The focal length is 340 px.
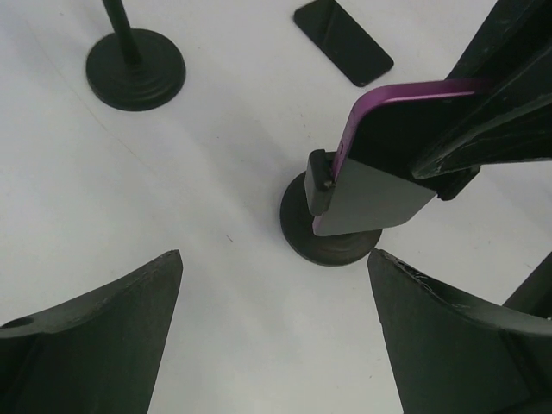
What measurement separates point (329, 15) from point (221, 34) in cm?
15.8

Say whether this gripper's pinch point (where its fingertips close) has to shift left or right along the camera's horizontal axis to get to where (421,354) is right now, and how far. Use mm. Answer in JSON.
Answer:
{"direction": "right", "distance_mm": 42}

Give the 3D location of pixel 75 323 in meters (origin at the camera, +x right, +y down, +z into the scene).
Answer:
(-0.044, 0.025, 0.072)

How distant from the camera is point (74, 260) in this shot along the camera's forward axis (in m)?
0.328

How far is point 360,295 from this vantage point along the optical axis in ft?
1.169

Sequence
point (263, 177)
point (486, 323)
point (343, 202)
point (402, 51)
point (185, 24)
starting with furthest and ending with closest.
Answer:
1. point (402, 51)
2. point (185, 24)
3. point (263, 177)
4. point (343, 202)
5. point (486, 323)

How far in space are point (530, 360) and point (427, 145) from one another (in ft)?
0.375

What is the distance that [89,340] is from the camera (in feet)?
0.249

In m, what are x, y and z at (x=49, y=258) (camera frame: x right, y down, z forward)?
(-0.224, 0.047, 0.326)

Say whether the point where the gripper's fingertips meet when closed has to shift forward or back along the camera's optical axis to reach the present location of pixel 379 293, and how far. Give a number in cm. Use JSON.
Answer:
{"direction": "back", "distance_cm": 1.8}

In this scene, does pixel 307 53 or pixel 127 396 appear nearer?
pixel 127 396

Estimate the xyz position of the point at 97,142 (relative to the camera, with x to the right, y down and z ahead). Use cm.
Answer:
(-20.2, -7.5, 37.3)

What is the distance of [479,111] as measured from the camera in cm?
12.5

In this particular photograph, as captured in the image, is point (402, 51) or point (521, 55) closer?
point (521, 55)

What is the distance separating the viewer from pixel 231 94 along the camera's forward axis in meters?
0.417

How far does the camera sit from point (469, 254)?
1.279 ft

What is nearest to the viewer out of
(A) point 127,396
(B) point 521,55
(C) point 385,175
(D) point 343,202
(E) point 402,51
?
(A) point 127,396

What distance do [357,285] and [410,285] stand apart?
0.269 m

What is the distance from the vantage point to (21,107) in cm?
37.4

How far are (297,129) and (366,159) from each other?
0.871 ft

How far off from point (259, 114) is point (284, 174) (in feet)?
0.280

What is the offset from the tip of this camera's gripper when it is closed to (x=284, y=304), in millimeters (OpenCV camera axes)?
(7, 78, 193)

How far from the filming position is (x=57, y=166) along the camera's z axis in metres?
0.357

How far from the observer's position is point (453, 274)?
37.8cm

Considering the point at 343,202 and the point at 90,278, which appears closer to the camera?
the point at 343,202

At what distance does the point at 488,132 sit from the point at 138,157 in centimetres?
34.0

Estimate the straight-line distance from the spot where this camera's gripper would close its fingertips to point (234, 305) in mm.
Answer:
206
